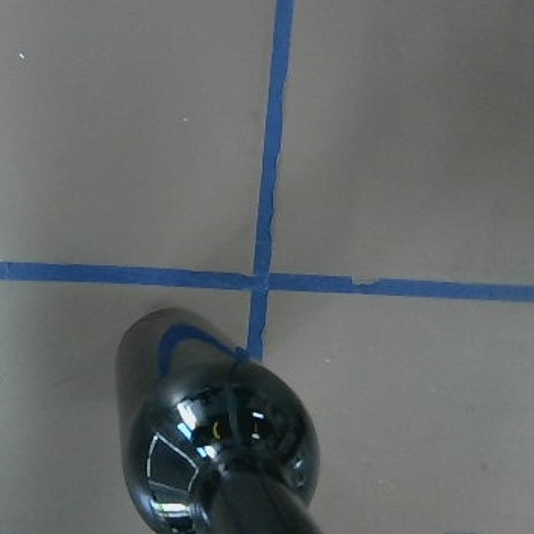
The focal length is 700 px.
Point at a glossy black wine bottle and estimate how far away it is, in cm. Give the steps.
Position in the image: (217, 436)
Opposite edges: (142, 515), (317, 465)
Size in pixels = sqrt((317 - 142)**2 + (515 - 465)**2) = 182 px
Physical size ~ 6.6 cm
Depth = focal length * physical size / size in pixels = 700 * 6.6 / 182 = 25.4 cm
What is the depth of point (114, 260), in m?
0.392
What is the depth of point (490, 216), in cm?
41.2
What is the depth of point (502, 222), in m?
0.414
